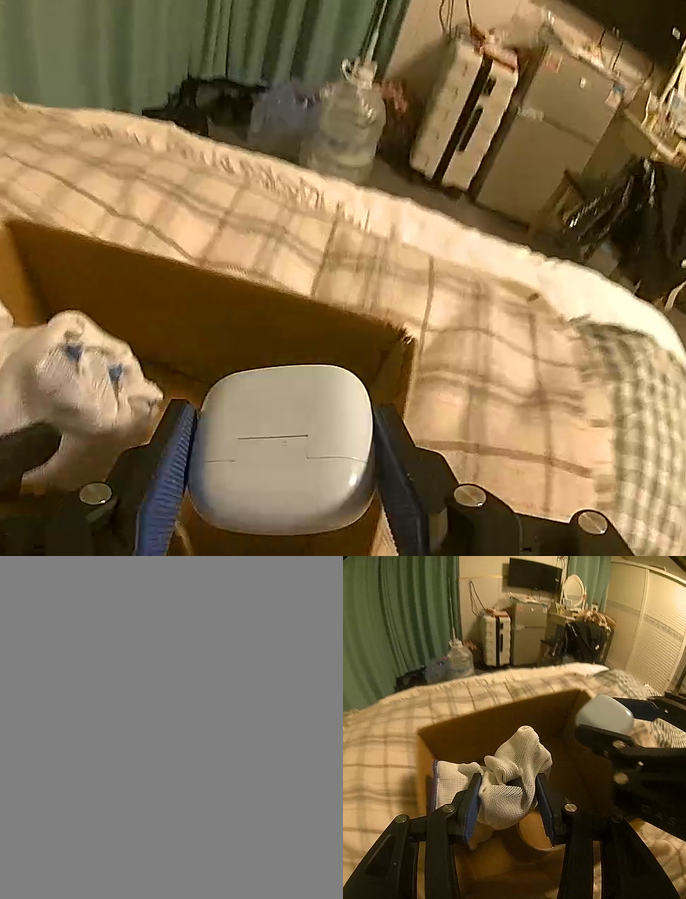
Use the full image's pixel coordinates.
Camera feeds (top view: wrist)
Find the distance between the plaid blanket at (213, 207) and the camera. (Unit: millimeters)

360 mm

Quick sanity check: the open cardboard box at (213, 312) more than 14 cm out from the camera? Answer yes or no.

Yes

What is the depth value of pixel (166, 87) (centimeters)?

175.0 cm

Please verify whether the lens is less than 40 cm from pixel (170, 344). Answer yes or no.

Yes

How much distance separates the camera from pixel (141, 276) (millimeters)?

193 mm

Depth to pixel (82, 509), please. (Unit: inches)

2.5 in

